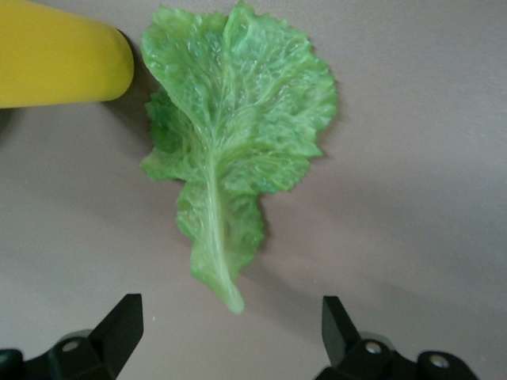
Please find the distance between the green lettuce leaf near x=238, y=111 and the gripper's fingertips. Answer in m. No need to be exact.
I estimate 0.11 meters.
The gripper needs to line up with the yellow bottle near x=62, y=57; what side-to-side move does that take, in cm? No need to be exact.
Best guess: 8 centimeters left.
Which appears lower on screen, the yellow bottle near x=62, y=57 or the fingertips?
In the image, the fingertips appear lower than the yellow bottle near x=62, y=57.
